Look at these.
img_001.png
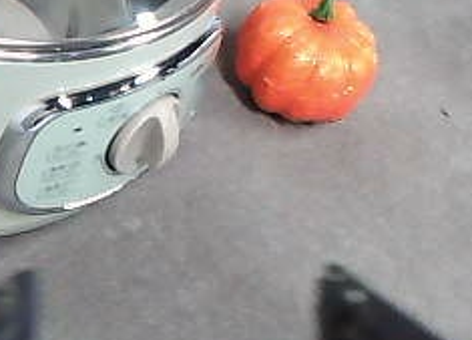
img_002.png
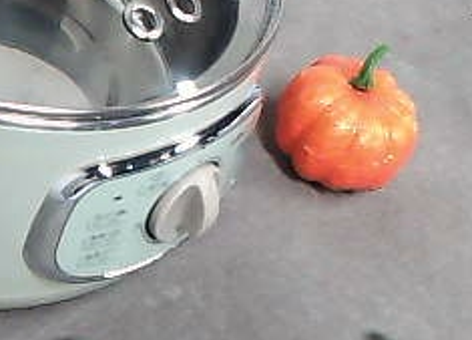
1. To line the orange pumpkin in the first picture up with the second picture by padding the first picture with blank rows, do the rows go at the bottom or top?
Top
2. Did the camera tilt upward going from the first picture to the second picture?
Yes
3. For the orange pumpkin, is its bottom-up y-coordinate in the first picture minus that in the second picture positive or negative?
Positive
